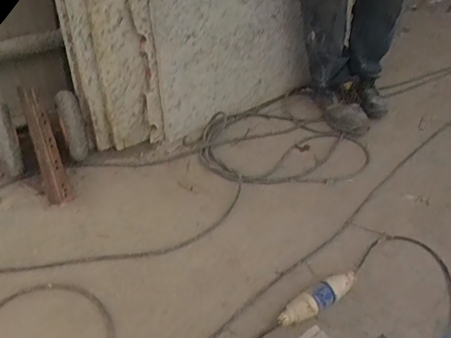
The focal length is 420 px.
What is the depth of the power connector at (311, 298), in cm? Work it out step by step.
Edges: (277, 322), (355, 277)
Physical size ≈ 18.0 cm
Size in the image = √((355 − 277)² + (322 − 277)²) = 90 px
Distance from the camera = focal length × physical size / size in the image = 420 × 18.0 / 90 = 84.0 cm
